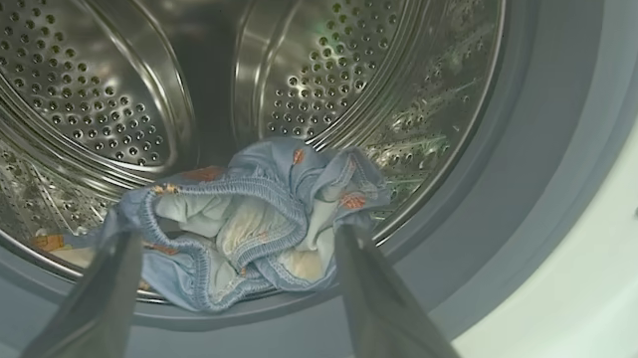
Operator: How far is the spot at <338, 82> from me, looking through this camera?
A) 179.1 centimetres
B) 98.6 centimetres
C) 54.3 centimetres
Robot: C)
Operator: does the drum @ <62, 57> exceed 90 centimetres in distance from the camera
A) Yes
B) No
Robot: B)
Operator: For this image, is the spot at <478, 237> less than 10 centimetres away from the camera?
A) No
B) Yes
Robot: A)
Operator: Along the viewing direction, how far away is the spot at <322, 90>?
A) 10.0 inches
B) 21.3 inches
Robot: B)
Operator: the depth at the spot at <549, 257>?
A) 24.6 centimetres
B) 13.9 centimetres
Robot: A)
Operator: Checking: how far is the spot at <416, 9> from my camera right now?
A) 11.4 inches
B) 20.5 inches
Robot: B)
